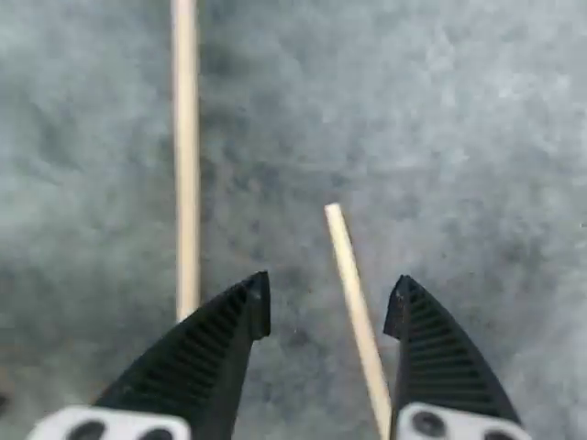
Which of the spot at (151, 380) and the spot at (180, 176) is at the front, depth-wise? the spot at (151, 380)
Give me the direct distance from the spot at (151, 380) to the spot at (397, 236). ~3.5 inches
Estimate how far the spot at (305, 26) lies from the spot at (180, 176) in the physical scene. ~2.5 inches
Along the viewing direction, how far away is the spot at (111, 92)? ~5.2 inches
